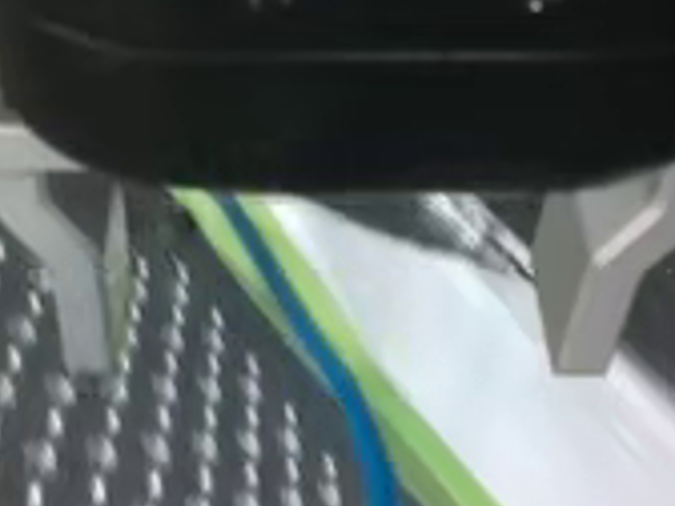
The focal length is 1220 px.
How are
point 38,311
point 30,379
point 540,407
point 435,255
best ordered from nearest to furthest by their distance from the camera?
point 30,379, point 38,311, point 540,407, point 435,255

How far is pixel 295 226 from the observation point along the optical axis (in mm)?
472

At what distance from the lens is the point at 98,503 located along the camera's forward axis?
0.27 meters

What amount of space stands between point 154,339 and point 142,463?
0.06 meters

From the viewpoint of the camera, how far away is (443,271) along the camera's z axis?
1.923ft

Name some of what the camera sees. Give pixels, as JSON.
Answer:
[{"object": "blue cable", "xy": [379, 479]}]

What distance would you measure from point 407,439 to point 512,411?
107 millimetres

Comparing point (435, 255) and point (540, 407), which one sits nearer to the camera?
point (540, 407)

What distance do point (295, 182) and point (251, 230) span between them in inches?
13.81

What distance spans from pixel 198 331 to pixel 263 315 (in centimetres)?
4.4

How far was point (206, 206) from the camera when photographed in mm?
436

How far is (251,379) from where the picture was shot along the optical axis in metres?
0.36

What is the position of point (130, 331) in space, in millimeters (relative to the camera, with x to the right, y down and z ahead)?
(-57, 22, 334)

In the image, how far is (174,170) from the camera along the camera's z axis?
0.09 metres

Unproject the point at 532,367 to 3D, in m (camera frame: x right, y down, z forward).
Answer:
(0.089, 0.053, 0.568)

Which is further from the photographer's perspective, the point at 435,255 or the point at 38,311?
the point at 435,255

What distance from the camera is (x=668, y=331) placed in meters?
0.66

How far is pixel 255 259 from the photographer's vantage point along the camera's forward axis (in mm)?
432
